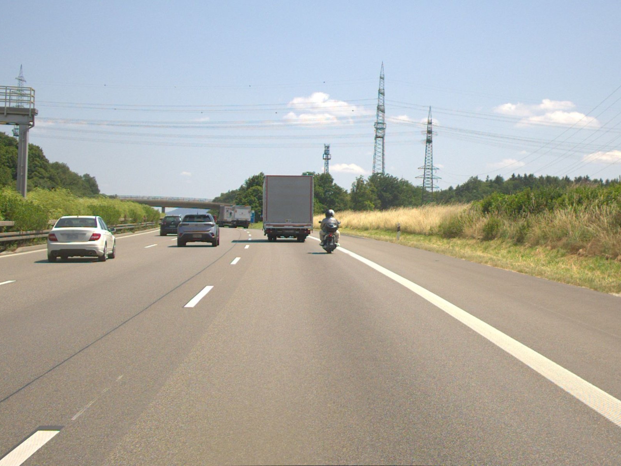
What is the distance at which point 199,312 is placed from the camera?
19780 mm

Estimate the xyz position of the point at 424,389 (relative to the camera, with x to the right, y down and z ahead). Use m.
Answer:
(0.98, 1.34, 11.44)

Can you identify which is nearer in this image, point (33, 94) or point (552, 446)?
point (552, 446)

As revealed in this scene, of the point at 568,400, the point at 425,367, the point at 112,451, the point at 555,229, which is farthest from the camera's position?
the point at 555,229

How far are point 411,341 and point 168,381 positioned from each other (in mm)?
4417

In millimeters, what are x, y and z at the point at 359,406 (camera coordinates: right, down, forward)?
(386, 1345, 10402)

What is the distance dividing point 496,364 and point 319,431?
4538 millimetres

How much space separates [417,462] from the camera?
26.8 ft

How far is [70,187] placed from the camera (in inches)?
2708

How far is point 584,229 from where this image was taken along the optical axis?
47565 millimetres

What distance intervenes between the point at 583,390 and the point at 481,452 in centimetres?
323

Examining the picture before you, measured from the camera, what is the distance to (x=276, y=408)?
10.3m

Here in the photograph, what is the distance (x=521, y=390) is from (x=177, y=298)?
12.0 meters

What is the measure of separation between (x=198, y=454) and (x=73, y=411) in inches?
78.5

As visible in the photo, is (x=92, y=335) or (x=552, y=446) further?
(x=92, y=335)

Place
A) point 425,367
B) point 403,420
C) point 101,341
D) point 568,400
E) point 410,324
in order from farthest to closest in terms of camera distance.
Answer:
point 410,324, point 101,341, point 425,367, point 568,400, point 403,420

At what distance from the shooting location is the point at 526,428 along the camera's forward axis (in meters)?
9.45

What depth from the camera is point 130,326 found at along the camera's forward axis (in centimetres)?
1727

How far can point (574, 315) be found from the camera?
19.3 meters

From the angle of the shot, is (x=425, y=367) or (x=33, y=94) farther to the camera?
(x=33, y=94)

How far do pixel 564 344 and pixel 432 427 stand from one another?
618cm

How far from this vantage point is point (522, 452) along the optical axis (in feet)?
27.8

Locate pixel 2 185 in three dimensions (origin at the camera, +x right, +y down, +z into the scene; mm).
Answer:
(-12351, -1904, 53508)
